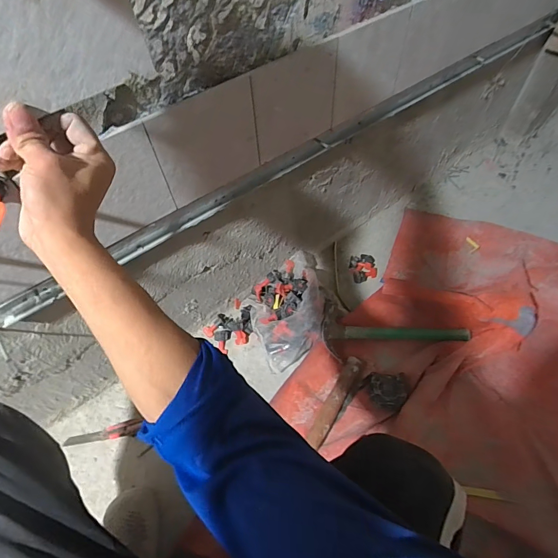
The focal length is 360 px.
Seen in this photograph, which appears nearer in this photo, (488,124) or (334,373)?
(334,373)

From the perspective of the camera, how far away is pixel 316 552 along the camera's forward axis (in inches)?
9.61

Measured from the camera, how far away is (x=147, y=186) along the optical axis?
0.47 meters

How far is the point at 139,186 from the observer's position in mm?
466

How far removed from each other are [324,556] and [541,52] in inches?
45.22

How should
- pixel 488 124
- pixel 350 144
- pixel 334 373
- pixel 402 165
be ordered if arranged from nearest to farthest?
pixel 350 144, pixel 334 373, pixel 402 165, pixel 488 124

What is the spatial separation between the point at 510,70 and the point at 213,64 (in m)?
0.81

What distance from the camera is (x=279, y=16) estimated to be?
0.45 meters

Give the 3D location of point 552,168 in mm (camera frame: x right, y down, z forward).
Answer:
(756, -307, 1012)

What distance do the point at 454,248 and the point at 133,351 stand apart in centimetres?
84.2

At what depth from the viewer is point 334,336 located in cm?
78.3

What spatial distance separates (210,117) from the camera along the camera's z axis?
46.0 centimetres

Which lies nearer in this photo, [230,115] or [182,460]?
[182,460]

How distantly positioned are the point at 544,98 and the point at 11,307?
1.25 meters

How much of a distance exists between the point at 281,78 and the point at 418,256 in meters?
0.60

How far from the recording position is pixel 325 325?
2.594 feet

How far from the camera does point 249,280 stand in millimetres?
840

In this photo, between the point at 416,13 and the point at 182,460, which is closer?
the point at 182,460

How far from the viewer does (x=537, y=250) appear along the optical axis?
872 millimetres

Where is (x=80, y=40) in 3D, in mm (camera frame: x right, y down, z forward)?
(-150, -181, 262)

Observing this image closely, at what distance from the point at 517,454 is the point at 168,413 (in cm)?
71.2

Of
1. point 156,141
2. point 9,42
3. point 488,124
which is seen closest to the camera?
point 9,42

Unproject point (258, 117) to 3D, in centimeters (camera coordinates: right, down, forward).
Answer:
(-2.9, -22.9, 50.2)
